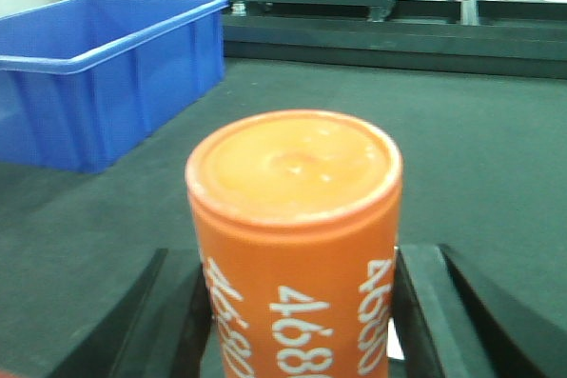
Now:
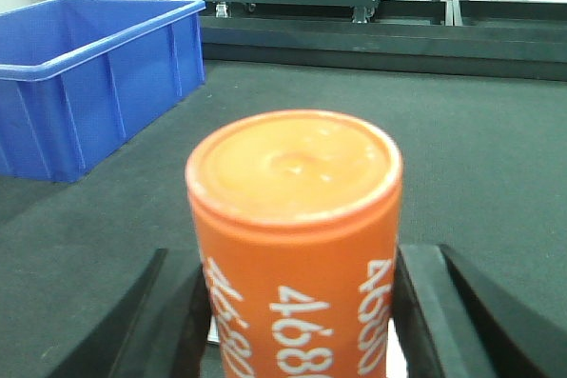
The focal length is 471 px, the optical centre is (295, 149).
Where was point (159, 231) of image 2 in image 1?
[183, 220]
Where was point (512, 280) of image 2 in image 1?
[527, 271]
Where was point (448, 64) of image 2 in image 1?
[464, 62]
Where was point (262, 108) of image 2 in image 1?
[280, 104]
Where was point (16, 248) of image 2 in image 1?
[47, 234]
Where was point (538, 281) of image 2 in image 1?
[553, 273]
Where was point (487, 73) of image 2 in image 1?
[503, 72]
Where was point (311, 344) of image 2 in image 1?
moved
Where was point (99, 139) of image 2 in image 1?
[124, 132]
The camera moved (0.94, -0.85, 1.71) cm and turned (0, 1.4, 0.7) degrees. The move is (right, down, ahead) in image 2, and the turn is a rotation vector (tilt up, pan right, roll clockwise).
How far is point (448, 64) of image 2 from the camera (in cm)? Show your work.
Same point in image 1: (464, 62)
Lens distortion: small
With the camera's turn undone = (464, 62) rotated by (0, -1.4, -0.7) degrees = (450, 61)
Disparity in y = 61 − 64 = -3 px, too small to triangulate
Depth by eye ≈ 101.3 cm
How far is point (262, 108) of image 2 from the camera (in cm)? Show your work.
Same point in image 1: (280, 104)
Lens distortion: small
With the camera's turn undone = (280, 104) rotated by (0, -1.4, -0.7) degrees = (268, 104)
Disparity in x = 268 − 262 = 6 px, too small to triangulate
Depth by eye ≈ 89.3 cm
